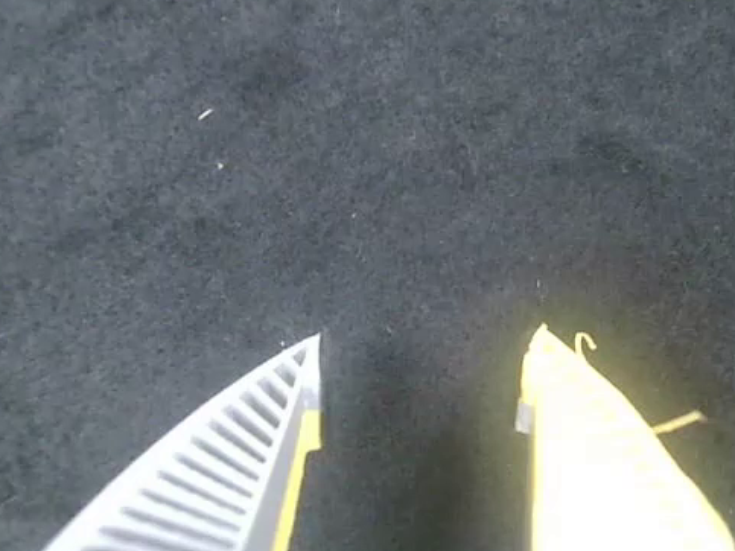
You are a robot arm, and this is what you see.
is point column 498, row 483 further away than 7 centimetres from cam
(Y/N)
Y
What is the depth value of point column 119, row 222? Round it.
roughly 14 centimetres
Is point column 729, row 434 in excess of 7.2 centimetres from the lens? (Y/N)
Y
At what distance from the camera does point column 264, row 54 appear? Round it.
roughly 14 centimetres
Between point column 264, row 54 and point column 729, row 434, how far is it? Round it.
roughly 13 centimetres
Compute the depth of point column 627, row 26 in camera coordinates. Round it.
roughly 14 centimetres
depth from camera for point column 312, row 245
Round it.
roughly 14 centimetres
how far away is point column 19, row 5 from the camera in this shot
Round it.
roughly 13 centimetres
